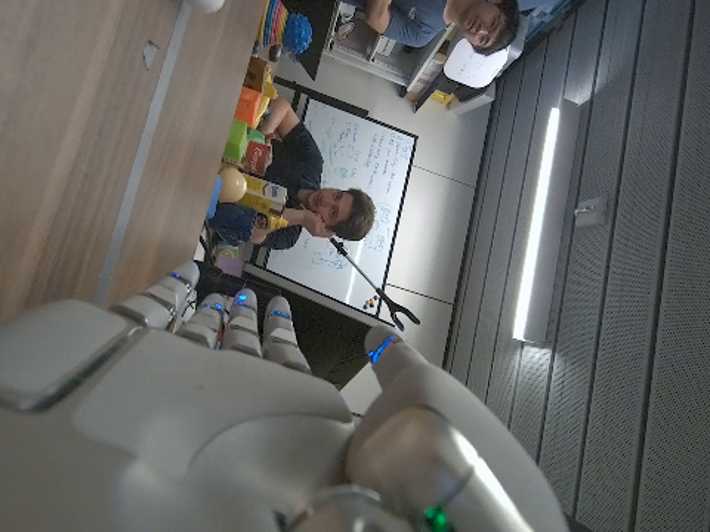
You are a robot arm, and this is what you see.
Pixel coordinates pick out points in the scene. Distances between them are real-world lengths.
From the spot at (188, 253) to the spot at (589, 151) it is 204 centimetres.
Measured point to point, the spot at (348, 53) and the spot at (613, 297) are 200 centimetres apart.
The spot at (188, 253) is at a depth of 44 centimetres.
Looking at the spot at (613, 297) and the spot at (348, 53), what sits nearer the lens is the spot at (613, 297).
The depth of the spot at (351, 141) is 215 centimetres.
